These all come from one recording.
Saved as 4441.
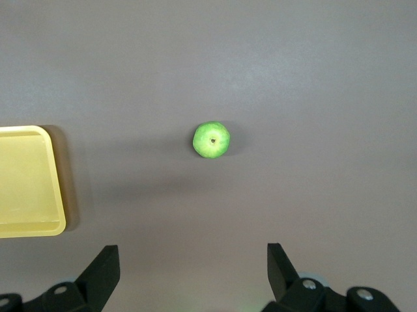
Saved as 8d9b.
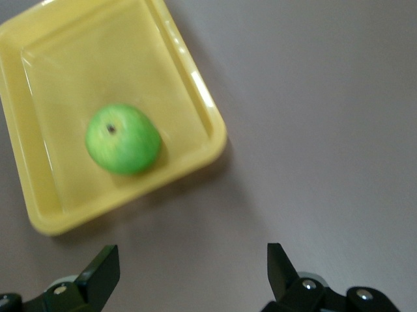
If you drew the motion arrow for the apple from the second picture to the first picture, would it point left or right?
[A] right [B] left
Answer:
[A] right
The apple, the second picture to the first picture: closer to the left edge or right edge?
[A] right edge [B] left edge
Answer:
[A] right edge
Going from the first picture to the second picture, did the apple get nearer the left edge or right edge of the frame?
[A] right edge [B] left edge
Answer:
[B] left edge
